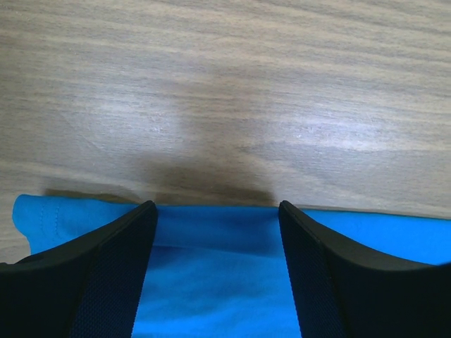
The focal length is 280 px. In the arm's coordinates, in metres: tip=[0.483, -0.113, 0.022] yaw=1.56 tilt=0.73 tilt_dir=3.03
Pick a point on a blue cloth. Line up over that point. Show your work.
Blue cloth: at (216, 282)
Spot straight below the gripper: (216, 199)
Offset right in the image: about 0.000 m
Offset up in the image: about -0.051 m
Image right, in the arm's axes = (cos(yaw), sin(yaw)) = (cos(1.56), sin(1.56)) = (0.011, 1.000)
Image up, in the arm's axes = (-sin(yaw), cos(yaw)) = (-1.000, 0.011)
Move = offset right * image right + offset up * image up = 0.000 * (0.011, 1.000) + (-0.051) * (-1.000, 0.011) = (0.051, -0.001) m
New position = tip + move = (0.483, -0.113) + (0.051, -0.001) = (0.534, -0.114) m
Length of the move = sqrt(0.051^2 + (-0.001)^2) = 0.051 m
Lined up to begin with (within 0.02 m)? 0.051 >= 0.02, so no
